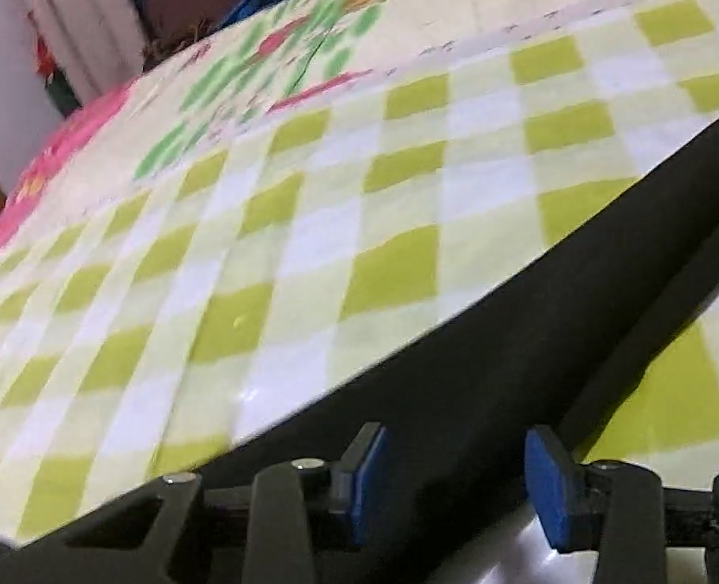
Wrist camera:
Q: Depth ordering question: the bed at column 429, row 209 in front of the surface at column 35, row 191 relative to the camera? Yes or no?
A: yes
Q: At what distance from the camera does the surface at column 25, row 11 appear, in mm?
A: about 2184 millimetres
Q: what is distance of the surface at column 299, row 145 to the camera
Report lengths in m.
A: about 0.478 metres
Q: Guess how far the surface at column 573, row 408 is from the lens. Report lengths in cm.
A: about 17.1 centimetres
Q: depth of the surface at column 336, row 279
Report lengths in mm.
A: about 322 millimetres
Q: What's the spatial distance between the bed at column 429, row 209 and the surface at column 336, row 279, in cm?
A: about 6.5 centimetres
